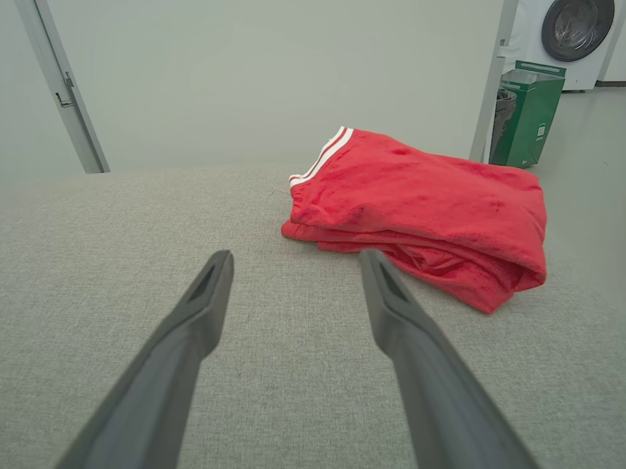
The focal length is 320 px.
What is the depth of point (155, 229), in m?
0.322
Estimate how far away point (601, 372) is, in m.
0.186
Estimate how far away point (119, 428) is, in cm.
5.5
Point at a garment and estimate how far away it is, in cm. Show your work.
Position in the image: (422, 202)
Endpoints: (291, 188), (543, 251)
Size in the image = √((543 - 291)² + (251 - 188)²) = 260 px
Actual size ≈ 18.7 cm
Depth = focal length · actual size / size in the image = 320 · 18.7 / 260 = 23.0 cm
